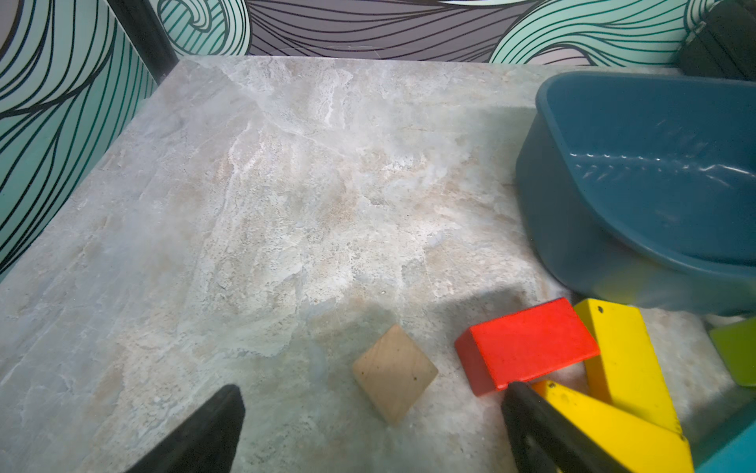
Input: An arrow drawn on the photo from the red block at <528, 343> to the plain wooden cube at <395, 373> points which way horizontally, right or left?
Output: Left.
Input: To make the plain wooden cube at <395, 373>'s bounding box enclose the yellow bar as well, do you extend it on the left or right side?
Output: Right.
